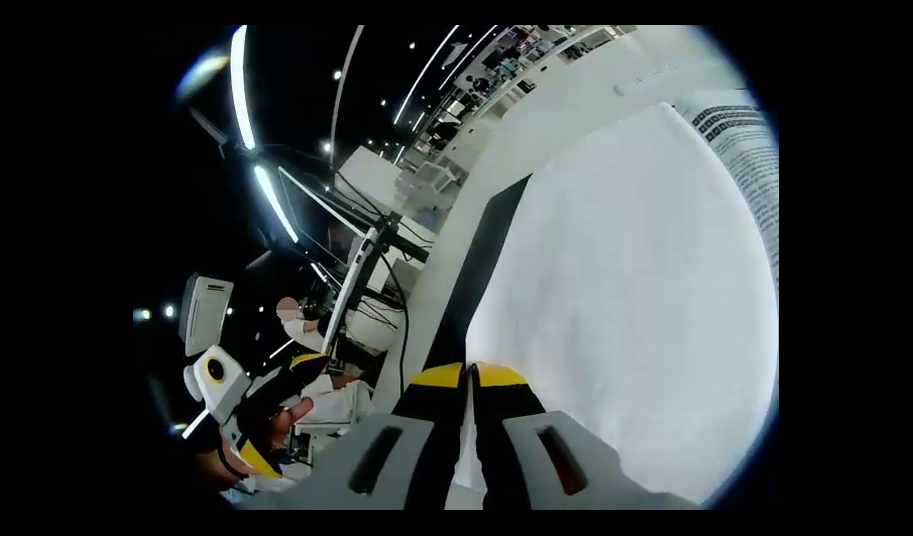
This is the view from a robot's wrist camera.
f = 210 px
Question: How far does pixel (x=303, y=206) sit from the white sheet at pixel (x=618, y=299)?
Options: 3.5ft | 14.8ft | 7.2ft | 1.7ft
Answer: 1.7ft

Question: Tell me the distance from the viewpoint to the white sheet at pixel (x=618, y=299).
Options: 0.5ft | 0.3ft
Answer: 0.3ft

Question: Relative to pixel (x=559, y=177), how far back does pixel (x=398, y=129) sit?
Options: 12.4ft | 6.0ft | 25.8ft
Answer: 12.4ft

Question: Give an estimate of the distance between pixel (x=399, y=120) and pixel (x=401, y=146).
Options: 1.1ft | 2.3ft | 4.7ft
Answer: 2.3ft

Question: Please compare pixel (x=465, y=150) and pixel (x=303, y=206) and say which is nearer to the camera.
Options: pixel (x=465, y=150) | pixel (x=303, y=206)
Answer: pixel (x=303, y=206)

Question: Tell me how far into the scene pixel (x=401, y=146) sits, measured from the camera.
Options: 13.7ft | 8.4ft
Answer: 13.7ft

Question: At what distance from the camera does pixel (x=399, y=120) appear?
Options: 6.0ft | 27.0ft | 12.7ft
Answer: 12.7ft

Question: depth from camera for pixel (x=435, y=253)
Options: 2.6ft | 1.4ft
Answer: 1.4ft

